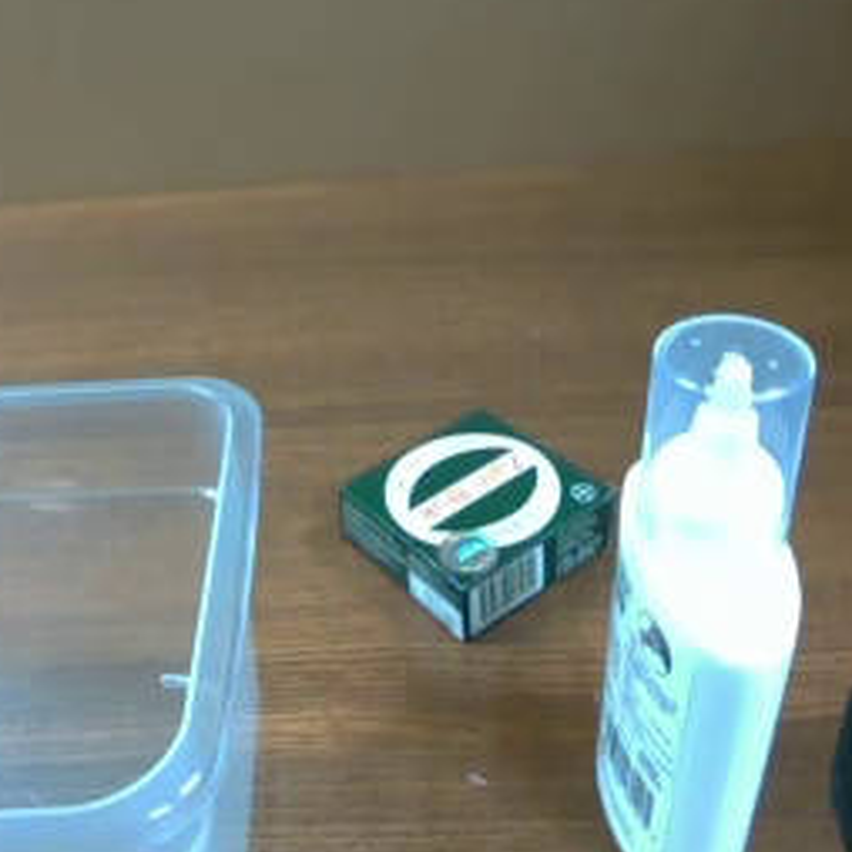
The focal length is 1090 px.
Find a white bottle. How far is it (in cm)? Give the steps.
Position in the image: (706, 575)
Edges: (615, 601), (799, 619)
Size in pixels = √((799 - 615)² + (619 - 601)²) = 185 px
True size ≈ 3.7 cm
Depth = focal length × true size / size in pixels = 1090 × 3.7 / 185 = 21.8 cm
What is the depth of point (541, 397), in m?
0.43
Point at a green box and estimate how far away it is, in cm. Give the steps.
Position in the image: (474, 511)
Edges: (393, 575), (556, 458)
Size in pixels = √((556 - 393)² + (575 - 458)²) = 201 px
True size ≈ 6.6 cm
Depth = focal length × true size / size in pixels = 1090 × 6.6 / 201 = 35.8 cm
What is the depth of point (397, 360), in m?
0.46
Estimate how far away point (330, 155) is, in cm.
60.9
